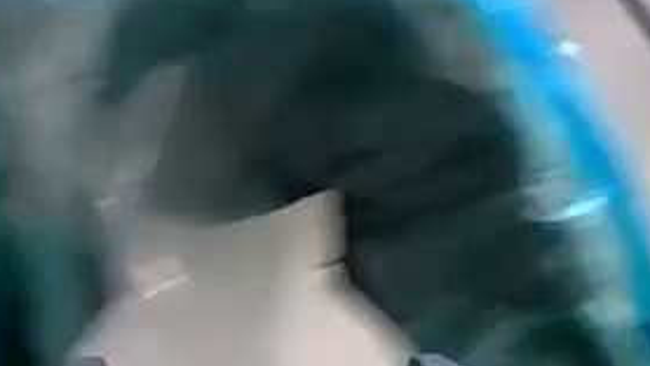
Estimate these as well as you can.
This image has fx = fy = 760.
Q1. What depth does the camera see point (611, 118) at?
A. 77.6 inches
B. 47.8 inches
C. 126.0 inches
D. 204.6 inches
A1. A.

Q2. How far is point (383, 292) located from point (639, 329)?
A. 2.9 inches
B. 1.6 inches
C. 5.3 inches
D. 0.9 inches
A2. A.

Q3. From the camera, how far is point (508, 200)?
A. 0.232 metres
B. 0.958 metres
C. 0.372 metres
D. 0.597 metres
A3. A.

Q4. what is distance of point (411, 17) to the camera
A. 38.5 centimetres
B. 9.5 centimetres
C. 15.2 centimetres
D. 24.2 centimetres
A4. D.

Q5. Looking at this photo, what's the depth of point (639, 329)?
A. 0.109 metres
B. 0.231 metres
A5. B.

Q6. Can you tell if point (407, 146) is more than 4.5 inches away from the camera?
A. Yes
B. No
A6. A.

